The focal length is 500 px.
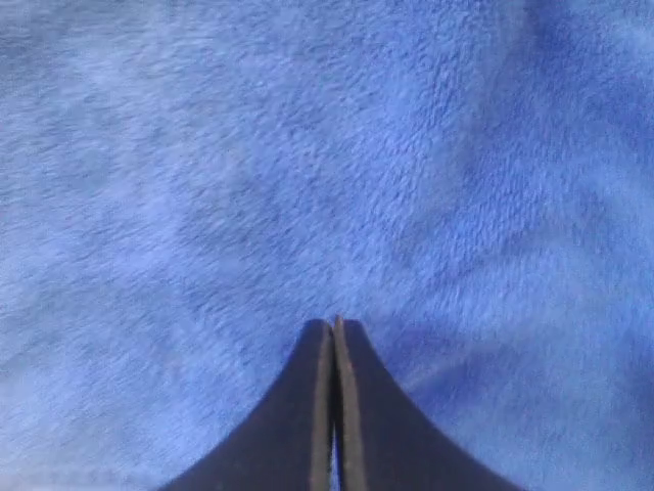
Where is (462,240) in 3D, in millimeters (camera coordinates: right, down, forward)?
(35, 5, 127)

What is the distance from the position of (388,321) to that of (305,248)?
29 mm

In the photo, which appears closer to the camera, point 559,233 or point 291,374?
point 291,374

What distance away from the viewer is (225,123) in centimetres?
12.1

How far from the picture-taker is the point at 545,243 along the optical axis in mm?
129

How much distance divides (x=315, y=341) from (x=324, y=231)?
0.104 ft

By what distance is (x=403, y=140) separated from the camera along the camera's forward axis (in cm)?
12.4

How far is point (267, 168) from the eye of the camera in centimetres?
12.3

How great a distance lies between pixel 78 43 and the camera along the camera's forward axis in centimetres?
11.7

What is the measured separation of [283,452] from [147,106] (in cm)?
8.6

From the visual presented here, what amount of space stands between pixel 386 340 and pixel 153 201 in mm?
67

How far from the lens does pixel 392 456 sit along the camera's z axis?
0.217 ft

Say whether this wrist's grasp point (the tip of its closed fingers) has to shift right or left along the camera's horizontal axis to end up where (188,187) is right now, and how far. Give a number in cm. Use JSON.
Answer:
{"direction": "left", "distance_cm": 3.5}

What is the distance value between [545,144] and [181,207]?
9.1cm

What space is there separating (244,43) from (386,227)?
5.6cm

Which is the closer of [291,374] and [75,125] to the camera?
[291,374]

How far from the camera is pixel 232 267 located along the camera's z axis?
0.125m

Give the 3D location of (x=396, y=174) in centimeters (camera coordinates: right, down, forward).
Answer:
(1.8, -1.2, 12.4)

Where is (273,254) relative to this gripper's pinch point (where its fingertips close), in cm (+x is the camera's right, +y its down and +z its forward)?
(-1.5, -2.4, 0.6)

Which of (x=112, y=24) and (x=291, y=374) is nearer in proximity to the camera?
(x=291, y=374)

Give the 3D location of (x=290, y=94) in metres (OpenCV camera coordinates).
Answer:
(-0.008, -0.031, 0.121)

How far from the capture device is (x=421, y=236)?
0.415ft

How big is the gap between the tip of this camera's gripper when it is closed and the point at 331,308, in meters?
0.013

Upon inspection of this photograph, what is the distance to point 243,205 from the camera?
124 mm
